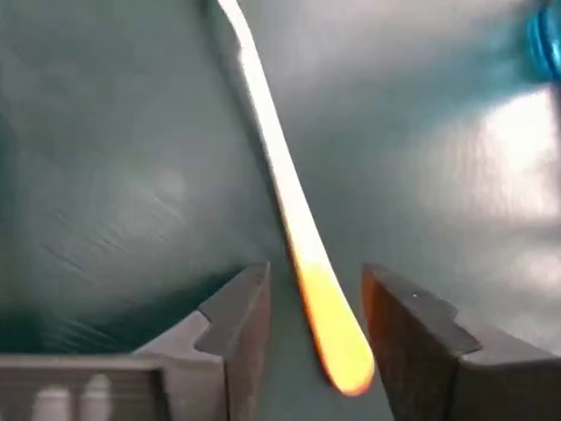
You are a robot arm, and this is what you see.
[INFO] pixel <9, 140> distance from viewpoint: 7.7 centimeters.
[INFO] range to pixel <231, 154>: 11.0 centimeters.
[INFO] depth of pixel <445, 149>: 19.0 centimeters.
[INFO] pixel <323, 131> vs pixel <496, 303> farther: Pixel <496, 303>.
